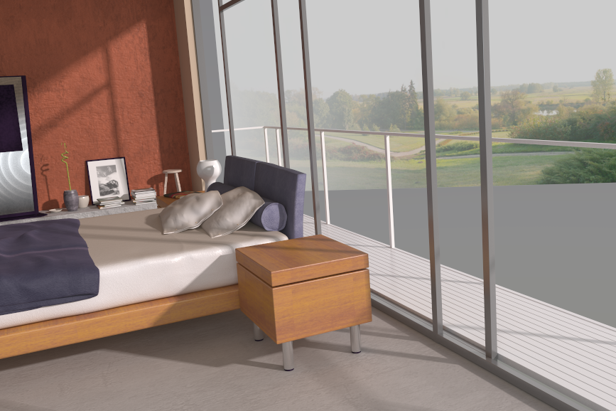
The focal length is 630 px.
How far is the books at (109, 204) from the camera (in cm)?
760.2
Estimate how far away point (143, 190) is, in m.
7.72
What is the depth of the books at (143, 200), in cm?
772.1
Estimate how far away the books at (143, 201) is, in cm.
774.8
